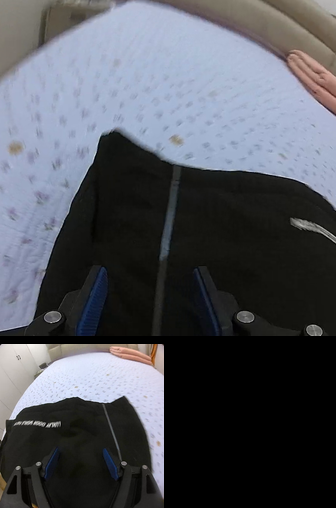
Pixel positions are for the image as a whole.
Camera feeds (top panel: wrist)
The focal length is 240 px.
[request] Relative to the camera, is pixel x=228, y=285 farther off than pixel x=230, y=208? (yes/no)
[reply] No.
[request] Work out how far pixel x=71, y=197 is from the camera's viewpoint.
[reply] About 23.6 centimeters.
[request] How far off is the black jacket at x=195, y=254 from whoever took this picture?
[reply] About 16.4 centimeters.
